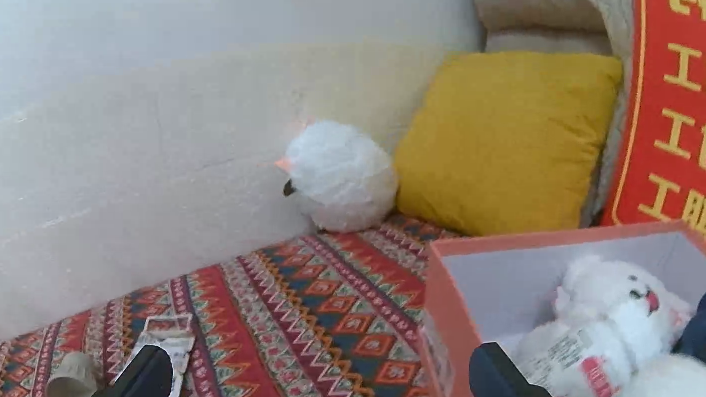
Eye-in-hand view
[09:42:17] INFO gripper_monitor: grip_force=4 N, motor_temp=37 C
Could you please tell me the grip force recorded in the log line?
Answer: 4 N
width of the round white fluffy toy seen at x=340, y=177? (Unit: millimeters)
Answer: 189
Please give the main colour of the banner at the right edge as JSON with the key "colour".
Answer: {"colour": "red"}
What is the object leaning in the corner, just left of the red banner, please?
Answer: It is a square cushion.
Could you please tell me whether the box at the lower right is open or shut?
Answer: The box is open.
